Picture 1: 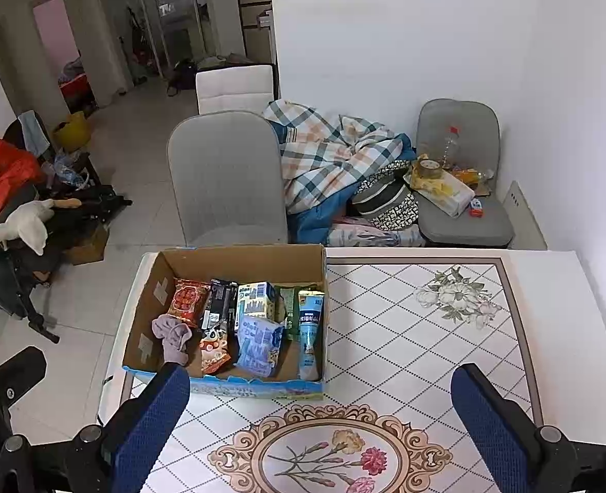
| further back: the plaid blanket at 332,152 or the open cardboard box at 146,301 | the plaid blanket |
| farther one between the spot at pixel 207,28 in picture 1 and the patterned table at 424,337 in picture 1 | the spot at pixel 207,28 in picture 1 |
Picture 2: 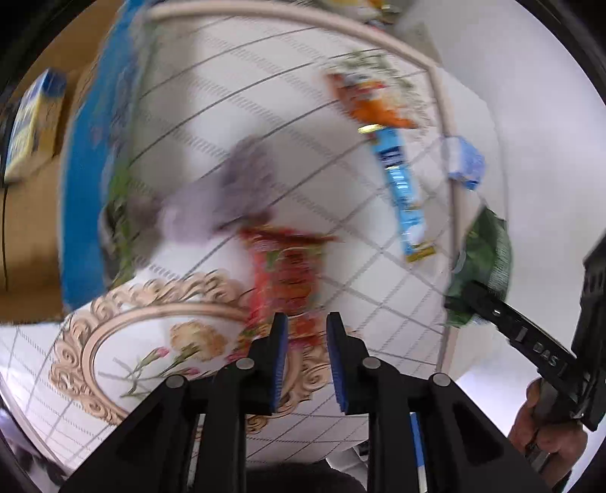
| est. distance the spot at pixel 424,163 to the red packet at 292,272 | 22.7 centimeters |
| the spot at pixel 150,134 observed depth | 14.4 centimeters |
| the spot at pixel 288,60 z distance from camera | 17.7 centimeters |
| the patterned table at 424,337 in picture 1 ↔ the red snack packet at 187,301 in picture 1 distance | 46.0 centimeters |
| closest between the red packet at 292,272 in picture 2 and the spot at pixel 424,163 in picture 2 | the red packet at 292,272 in picture 2 |
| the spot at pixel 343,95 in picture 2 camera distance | 20.4 centimeters |
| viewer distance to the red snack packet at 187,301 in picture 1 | 58.9 centimeters |
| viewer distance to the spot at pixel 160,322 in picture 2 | 17.0 centimeters |
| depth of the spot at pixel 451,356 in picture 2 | 34.9 centimeters |
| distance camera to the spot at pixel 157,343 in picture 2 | 17.0 centimeters |
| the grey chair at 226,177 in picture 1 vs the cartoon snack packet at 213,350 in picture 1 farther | the grey chair |
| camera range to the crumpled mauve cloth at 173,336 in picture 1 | 51.6 centimeters |
